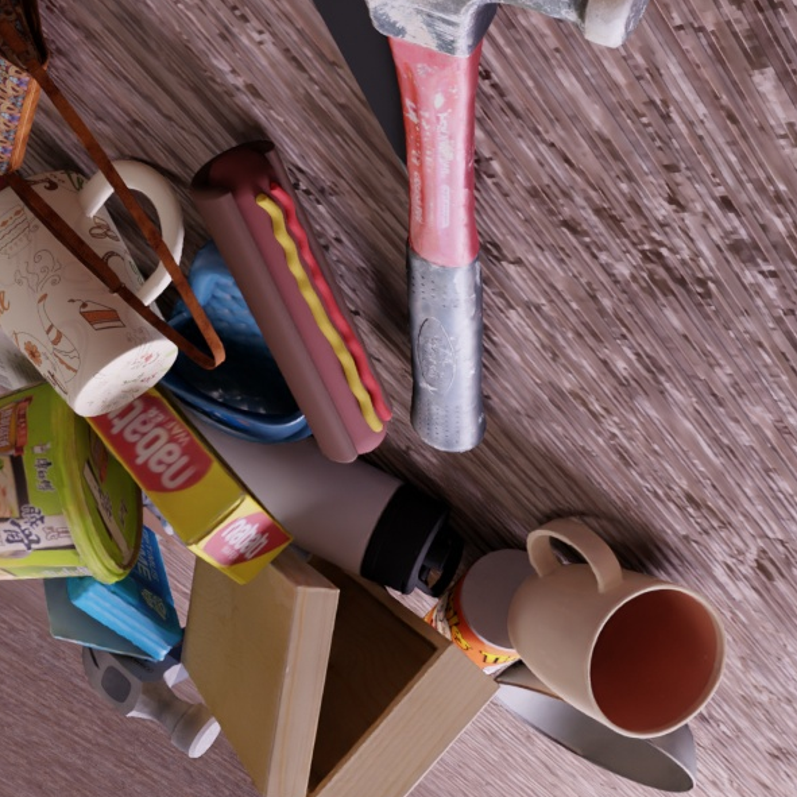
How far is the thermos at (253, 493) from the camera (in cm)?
78.3
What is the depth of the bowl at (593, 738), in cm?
84.2
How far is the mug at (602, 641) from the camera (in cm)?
67.5
